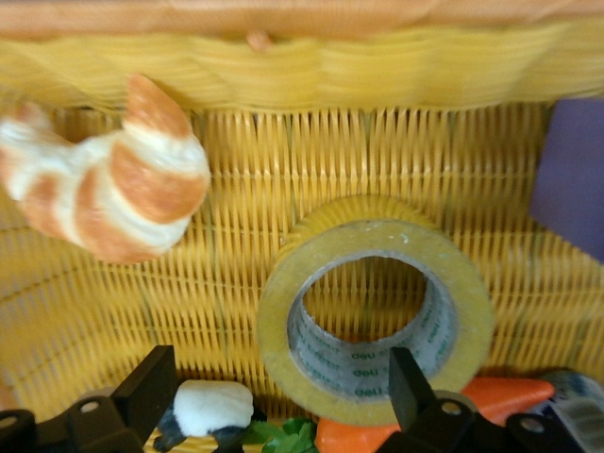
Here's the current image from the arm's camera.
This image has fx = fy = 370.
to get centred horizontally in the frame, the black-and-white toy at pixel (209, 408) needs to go right.
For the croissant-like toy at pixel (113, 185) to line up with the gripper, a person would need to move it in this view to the right.
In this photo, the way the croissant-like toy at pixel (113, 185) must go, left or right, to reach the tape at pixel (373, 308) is right.
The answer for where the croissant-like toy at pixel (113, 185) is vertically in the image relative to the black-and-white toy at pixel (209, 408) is up.
